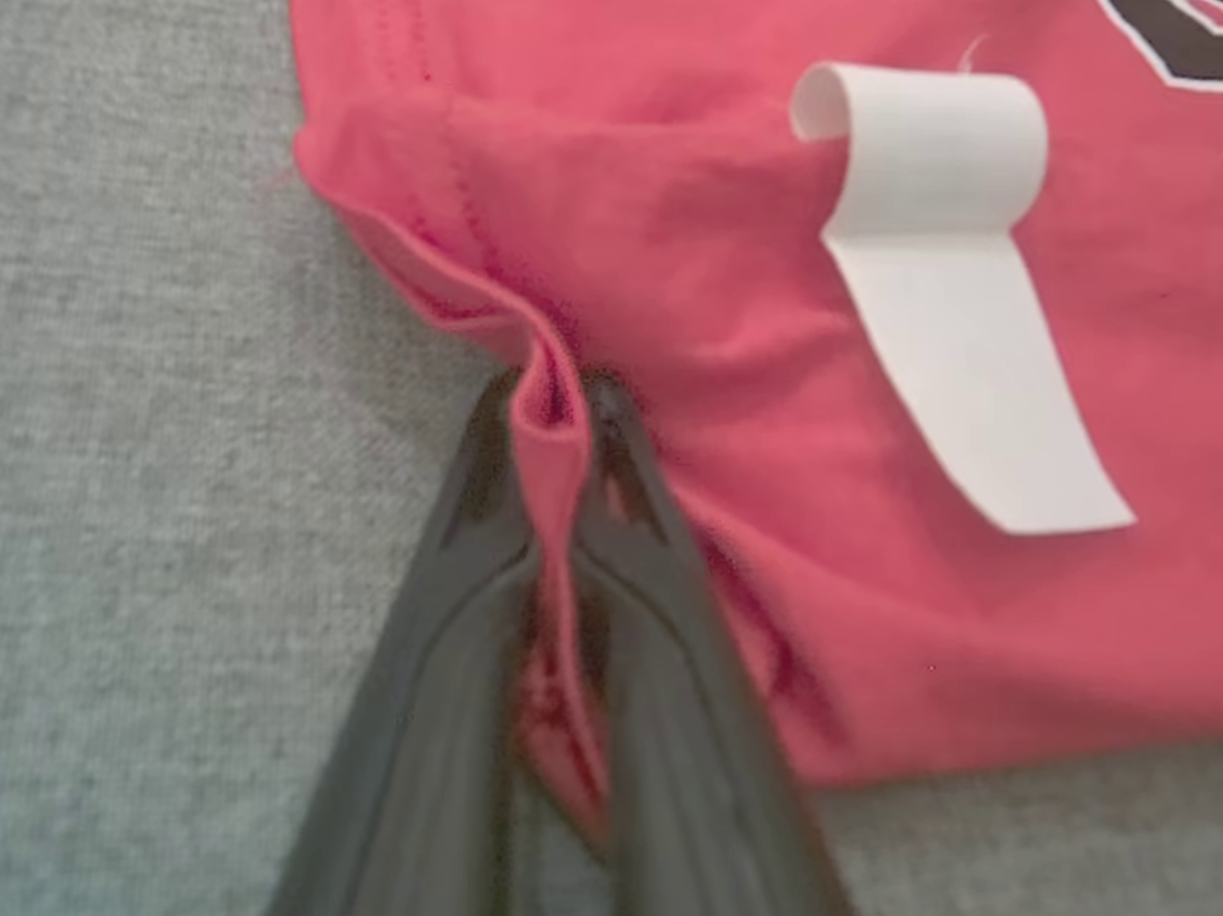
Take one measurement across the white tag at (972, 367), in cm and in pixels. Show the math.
Physical size ≈ 4.9 cm
Edge pixels: (907, 71), (1009, 532)
Size in pixels = sqrt((1009 - 907)^2 + (532 - 71)^2) = 472 px
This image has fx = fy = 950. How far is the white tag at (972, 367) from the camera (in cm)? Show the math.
Depth = focal length * physical size / size in pixels = 950 * 4.9 / 472 = 9.9 cm
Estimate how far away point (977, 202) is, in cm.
10.7
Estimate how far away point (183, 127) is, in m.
0.110
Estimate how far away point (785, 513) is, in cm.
9.6
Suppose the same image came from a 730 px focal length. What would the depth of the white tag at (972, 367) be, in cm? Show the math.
Depth = focal length * physical size / size in pixels = 730 * 4.9 / 472 = 7.6 cm
